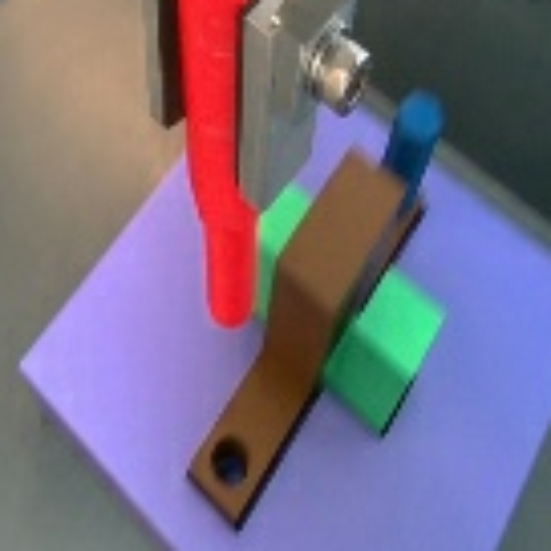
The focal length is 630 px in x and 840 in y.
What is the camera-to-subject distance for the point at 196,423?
0.323 meters

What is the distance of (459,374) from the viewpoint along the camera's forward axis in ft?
1.149

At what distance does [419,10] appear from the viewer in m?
0.440

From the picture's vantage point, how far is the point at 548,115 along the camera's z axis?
42.2 cm

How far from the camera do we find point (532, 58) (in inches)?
16.12

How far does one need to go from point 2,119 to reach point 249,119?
0.376m

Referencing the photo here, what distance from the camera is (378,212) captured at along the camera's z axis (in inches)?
11.23

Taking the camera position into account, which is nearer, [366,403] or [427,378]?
[366,403]

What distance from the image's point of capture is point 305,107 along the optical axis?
0.404ft

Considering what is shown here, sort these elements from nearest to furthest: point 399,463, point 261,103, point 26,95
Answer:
point 261,103 < point 399,463 < point 26,95

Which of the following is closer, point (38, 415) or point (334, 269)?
point (334, 269)

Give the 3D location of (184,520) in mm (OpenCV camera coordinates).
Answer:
(-44, 89, 305)

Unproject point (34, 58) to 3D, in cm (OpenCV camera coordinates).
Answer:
(-18.6, -12.6, 46.8)

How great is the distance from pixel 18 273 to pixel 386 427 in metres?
0.242

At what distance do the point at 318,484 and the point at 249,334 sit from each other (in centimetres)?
6.9

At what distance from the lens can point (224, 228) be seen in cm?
16.3

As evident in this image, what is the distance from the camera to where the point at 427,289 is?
1.205ft

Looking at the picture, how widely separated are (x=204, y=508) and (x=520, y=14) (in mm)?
288

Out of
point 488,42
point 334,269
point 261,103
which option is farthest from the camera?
point 488,42

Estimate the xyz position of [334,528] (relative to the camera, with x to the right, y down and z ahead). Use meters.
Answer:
(0.027, 0.092, 0.312)

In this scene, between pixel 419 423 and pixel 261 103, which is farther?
pixel 419 423

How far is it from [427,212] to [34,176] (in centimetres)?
26.3

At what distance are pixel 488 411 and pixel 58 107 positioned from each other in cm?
32.6
